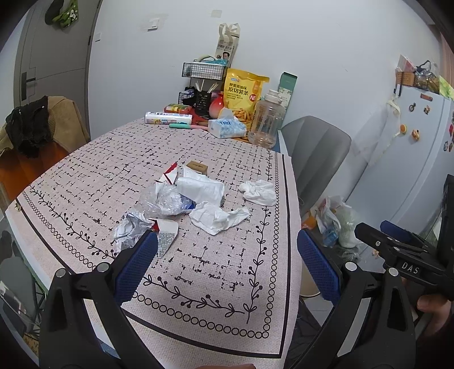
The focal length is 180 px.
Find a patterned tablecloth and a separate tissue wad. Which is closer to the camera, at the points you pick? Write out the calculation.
Patterned tablecloth: at (199, 284), depth ~ 21.5 cm
Separate tissue wad: at (258, 192), depth ~ 37.5 cm
Depths: 21.5 < 37.5
Answer: patterned tablecloth
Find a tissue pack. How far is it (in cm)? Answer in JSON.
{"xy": [227, 128], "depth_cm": 64.3}
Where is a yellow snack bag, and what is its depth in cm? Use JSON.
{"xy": [244, 94], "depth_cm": 74.5}
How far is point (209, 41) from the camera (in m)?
0.857
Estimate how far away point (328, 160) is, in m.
0.737
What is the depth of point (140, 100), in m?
1.172
